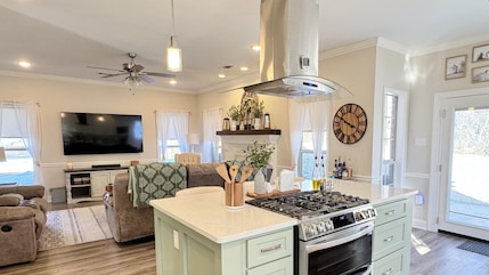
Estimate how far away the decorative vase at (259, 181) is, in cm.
258.4
